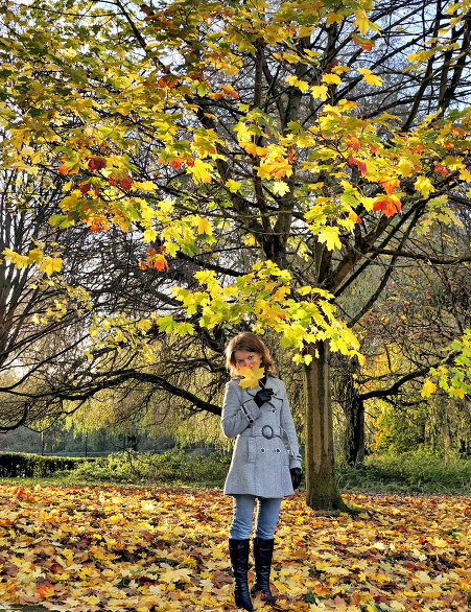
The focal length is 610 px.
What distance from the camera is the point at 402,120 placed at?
1008cm

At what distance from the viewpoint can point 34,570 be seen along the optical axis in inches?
179

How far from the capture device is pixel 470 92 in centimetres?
675

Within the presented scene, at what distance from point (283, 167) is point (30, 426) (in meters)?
12.5

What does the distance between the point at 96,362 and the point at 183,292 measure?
8.61m

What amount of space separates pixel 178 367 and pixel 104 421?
5477mm

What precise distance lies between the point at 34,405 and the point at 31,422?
2.00 ft

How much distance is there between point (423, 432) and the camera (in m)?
19.5

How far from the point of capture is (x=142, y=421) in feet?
54.9

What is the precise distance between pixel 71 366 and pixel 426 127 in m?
9.46

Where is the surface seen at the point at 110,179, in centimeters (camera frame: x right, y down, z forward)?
(-93, -95, 458)

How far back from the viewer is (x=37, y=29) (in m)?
5.46

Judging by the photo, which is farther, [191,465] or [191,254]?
[191,465]

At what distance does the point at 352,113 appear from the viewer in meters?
7.54

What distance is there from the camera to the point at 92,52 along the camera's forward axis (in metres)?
5.95

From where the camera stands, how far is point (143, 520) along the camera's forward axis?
6771 millimetres

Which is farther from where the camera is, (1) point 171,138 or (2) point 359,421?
(2) point 359,421

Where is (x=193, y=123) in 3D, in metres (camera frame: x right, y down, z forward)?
(-0.57, -2.47, 8.24)

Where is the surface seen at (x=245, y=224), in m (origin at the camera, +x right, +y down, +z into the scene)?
(0.13, -0.99, 7.32)

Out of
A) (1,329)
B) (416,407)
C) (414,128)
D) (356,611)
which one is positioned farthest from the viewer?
(416,407)

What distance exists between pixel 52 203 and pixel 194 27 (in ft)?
24.8

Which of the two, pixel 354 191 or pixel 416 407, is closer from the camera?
pixel 354 191

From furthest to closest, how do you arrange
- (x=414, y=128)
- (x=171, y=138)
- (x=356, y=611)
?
(x=414, y=128)
(x=171, y=138)
(x=356, y=611)
